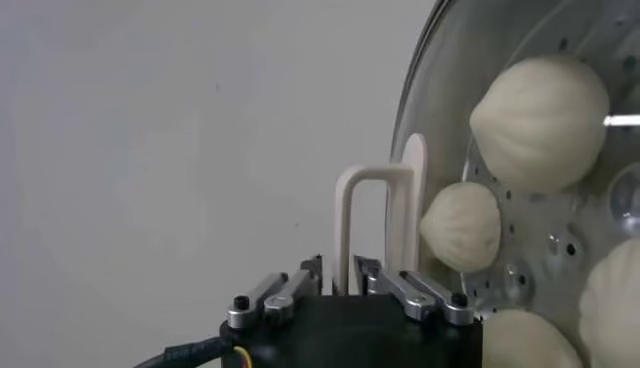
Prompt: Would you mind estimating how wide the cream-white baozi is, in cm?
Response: 6.7 cm, roughly.

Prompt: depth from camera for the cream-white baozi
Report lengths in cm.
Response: 16.9 cm.

